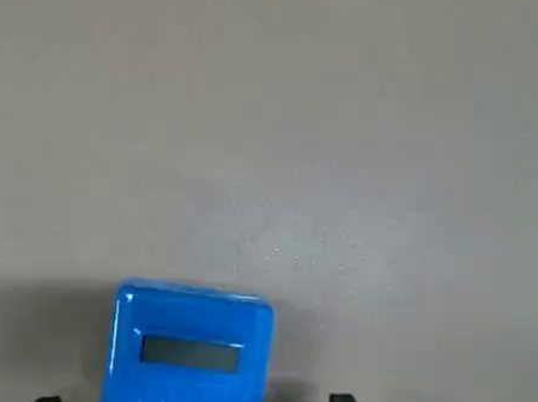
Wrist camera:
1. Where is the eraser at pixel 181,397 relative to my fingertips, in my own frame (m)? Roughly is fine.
0.01 to the left, 0.01 up, 0.01 back
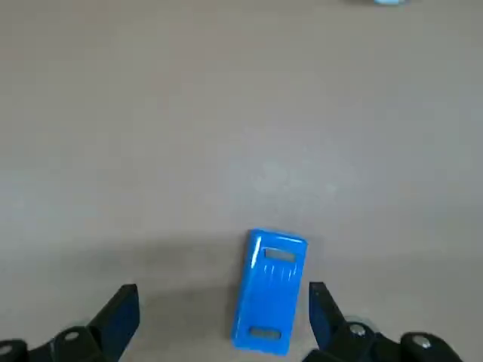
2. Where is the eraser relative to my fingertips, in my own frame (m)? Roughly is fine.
0.03 to the right, 0.06 down, 0.11 forward
